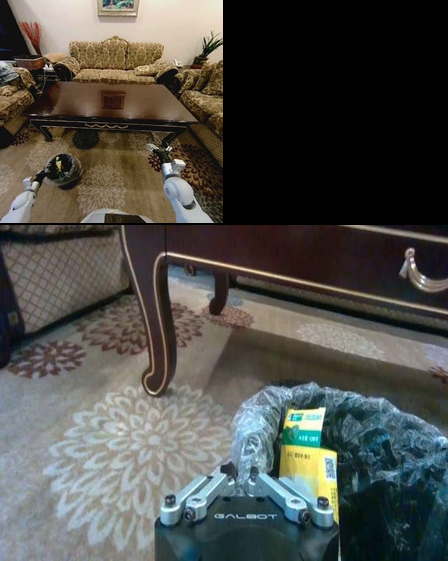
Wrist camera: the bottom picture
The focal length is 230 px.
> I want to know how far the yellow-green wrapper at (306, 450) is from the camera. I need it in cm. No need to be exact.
24
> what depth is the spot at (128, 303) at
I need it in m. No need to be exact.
1.25
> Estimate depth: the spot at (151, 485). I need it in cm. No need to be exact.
48
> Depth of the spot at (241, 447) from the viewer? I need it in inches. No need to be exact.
8
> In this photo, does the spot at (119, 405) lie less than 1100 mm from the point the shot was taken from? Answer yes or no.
yes
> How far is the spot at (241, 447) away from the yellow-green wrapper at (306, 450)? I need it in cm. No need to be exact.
8
